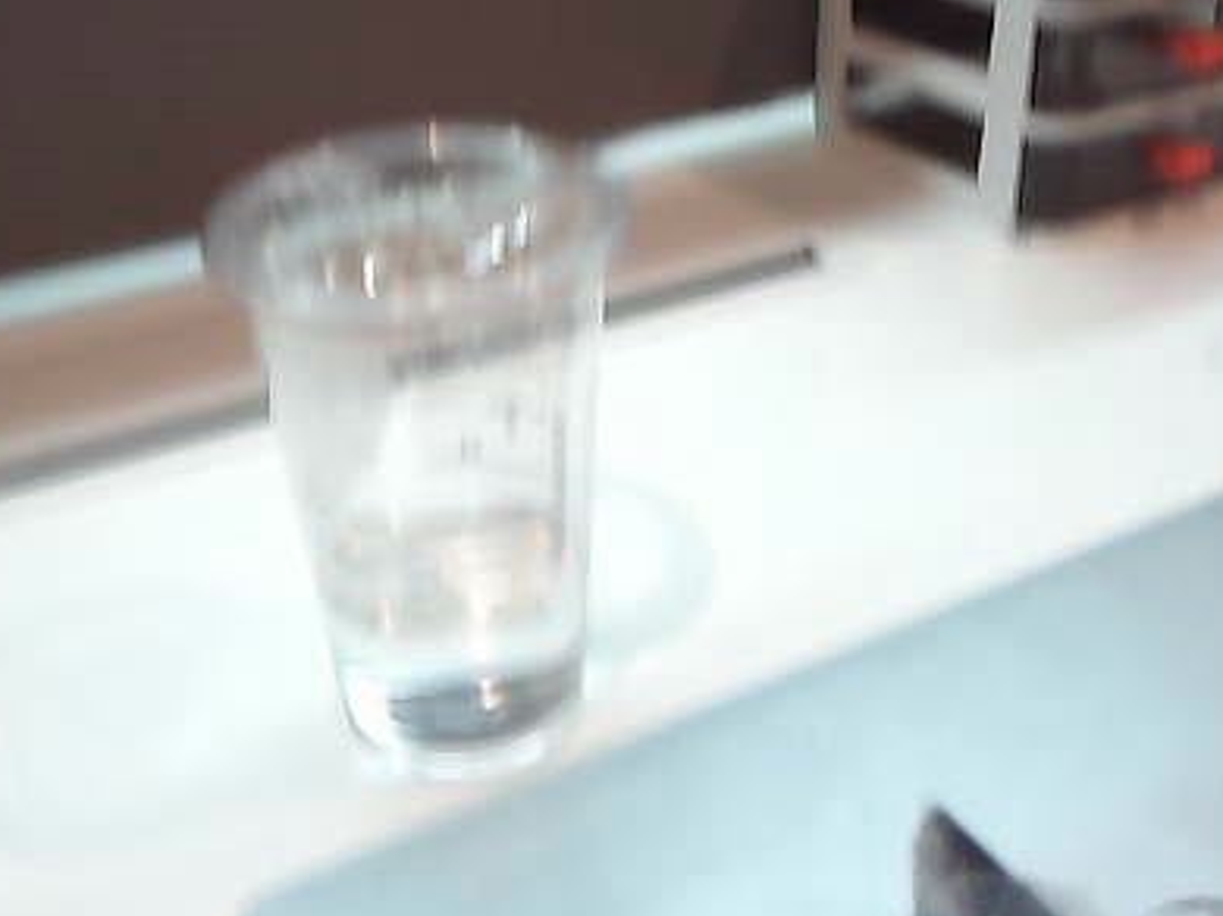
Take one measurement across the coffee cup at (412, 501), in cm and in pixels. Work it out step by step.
Physical size ≈ 16.0 cm
Endpoints: (412, 127), (412, 766)
Apparent size = 766 - 127 = 639 px
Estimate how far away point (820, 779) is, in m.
0.316
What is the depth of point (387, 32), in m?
0.614
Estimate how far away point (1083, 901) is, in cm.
28.3
